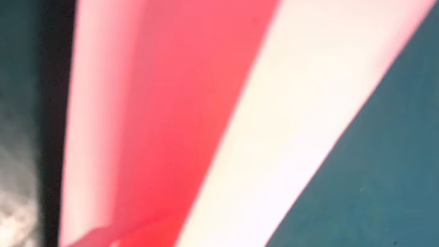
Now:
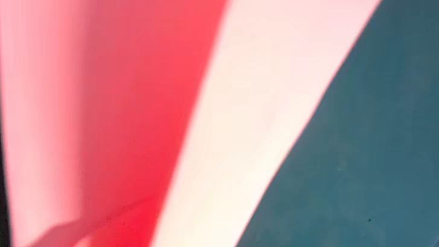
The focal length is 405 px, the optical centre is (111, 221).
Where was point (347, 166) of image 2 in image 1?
[368, 188]
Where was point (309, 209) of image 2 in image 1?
[328, 228]
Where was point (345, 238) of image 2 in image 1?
out of view
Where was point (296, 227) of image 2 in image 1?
[315, 246]
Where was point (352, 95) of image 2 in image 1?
[372, 119]
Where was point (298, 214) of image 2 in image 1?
[317, 233]
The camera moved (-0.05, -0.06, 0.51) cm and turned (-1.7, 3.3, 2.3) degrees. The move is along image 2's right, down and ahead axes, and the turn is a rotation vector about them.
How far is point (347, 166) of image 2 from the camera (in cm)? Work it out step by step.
In image 1: (368, 188)
Lens distortion: small
Without the rotation = (368, 188) rotated by (1.7, -3.3, -2.3) degrees = (335, 168)
Shift in x = 335 − 347 = -12 px
Pixels from centre = 335 − 111 = 224 px
Depth = (focal length × move right − pixels from centre × move ahead) ÷ shift = (405 × (-0.05) − 224 × 0.51) ÷ (-12) = (-20.25 − 114.24) ÷ (-12) = -134.49 ÷ (-12) = 11.2 cm
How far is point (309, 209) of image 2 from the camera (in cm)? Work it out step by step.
In image 1: (328, 228)
Lens distortion: small
Without the rotation = (328, 228) rotated by (1.7, -3.3, -2.3) degrees = (299, 208)
Shift in x = 299 − 309 = -10 px
Pixels from centre = 299 − 111 = 188 px
Depth = (focal length × move right − pixels from centre × move ahead) ÷ shift = (405 × (-0.05) − 188 × 0.51) ÷ (-10) = (-20.25 − 95.88) ÷ (-10) = -116.13 ÷ (-10) = 11.6 cm
